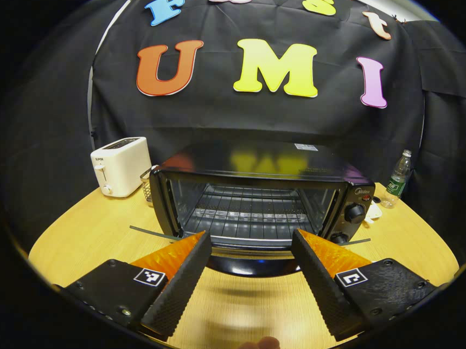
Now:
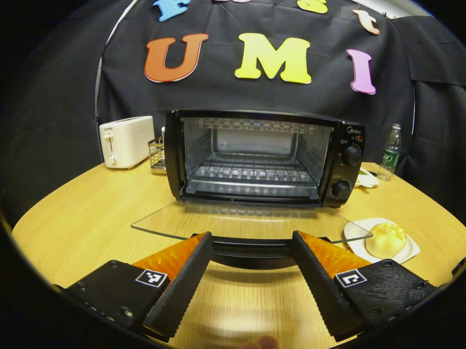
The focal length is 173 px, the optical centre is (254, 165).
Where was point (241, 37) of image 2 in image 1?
[240, 43]
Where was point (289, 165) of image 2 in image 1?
[289, 197]
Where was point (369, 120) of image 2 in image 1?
[377, 136]
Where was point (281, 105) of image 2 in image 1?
[284, 122]
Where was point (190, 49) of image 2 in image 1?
[184, 58]
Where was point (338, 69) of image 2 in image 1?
[347, 80]
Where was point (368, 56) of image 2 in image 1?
[379, 65]
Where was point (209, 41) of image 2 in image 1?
[205, 49]
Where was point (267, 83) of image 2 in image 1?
[269, 97]
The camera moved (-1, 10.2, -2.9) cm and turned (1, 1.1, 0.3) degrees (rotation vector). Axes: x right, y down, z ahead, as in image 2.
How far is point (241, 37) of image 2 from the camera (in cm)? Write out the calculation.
Match in image 1: (240, 43)
Lens distortion: too large to triangulate
Depth ≈ 53.8 cm
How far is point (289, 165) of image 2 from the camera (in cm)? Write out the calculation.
Match in image 1: (289, 197)
Lens distortion: too large to triangulate
Depth ≈ 40.9 cm
